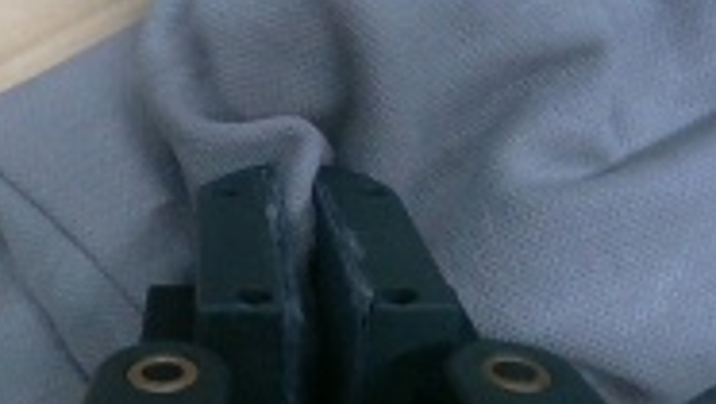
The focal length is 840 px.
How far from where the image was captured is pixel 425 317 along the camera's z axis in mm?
77

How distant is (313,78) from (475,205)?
0.026 meters

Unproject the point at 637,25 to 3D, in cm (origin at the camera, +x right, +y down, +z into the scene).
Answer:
(3.8, -2.5, 12.6)

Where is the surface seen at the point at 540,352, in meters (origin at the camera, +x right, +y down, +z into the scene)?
(0.015, 0.013, 0.076)

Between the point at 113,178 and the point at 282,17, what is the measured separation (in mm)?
30

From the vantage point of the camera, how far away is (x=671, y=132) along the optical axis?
0.386ft

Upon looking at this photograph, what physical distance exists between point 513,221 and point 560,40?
0.027 m

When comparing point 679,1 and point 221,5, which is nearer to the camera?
point 221,5

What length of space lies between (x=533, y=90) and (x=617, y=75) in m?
0.013

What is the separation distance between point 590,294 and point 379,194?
27 millimetres

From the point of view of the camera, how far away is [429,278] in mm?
81

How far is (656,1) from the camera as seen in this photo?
130mm

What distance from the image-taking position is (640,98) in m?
0.119

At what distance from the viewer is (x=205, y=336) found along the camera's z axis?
0.075m

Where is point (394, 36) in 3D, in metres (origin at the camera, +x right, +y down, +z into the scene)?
(0.004, -0.021, 0.109)

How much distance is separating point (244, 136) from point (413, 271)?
3.1 centimetres

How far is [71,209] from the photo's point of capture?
96mm

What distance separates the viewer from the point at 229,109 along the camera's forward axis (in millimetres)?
105

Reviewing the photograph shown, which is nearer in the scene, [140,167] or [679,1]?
[140,167]

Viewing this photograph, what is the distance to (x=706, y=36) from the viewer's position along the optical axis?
127 mm
